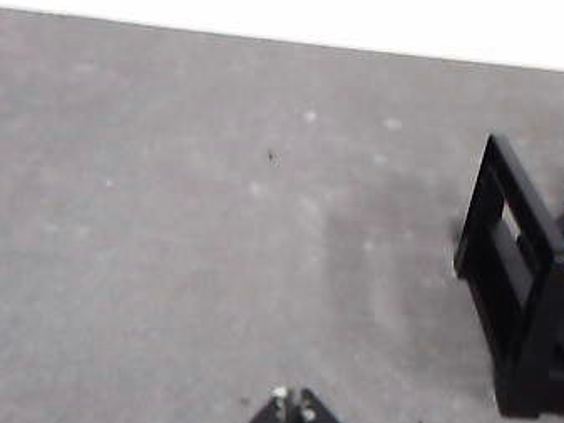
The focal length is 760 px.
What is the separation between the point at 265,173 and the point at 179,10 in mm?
329

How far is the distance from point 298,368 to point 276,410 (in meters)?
0.209

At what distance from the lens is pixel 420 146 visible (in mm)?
559

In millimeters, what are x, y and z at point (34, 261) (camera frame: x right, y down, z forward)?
(-122, 25, 375)

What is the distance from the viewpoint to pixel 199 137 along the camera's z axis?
1.732 ft

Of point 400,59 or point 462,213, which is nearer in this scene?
point 462,213

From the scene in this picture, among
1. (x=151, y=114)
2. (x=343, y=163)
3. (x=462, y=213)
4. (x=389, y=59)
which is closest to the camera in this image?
(x=462, y=213)

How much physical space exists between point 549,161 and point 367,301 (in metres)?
0.256

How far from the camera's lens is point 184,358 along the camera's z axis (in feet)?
1.058

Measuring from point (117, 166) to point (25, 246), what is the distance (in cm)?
10.7

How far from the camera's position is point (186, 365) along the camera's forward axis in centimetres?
31.8

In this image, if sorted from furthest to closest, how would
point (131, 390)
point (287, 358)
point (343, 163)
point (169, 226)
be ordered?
point (343, 163) → point (169, 226) → point (287, 358) → point (131, 390)

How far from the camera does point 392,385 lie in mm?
322

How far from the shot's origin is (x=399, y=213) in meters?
0.464

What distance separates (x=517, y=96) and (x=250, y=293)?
41.3cm

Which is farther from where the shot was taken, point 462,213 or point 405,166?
point 405,166

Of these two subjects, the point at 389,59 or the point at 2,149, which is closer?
the point at 2,149

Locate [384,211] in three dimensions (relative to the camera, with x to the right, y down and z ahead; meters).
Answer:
(0.062, 0.000, 0.464)

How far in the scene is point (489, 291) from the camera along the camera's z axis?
36.8 centimetres

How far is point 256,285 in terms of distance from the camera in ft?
1.240

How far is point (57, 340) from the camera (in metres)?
0.324

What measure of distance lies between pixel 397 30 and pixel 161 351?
1.745ft

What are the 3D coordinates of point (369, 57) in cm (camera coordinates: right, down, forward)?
(8.4, -14.7, 73.9)
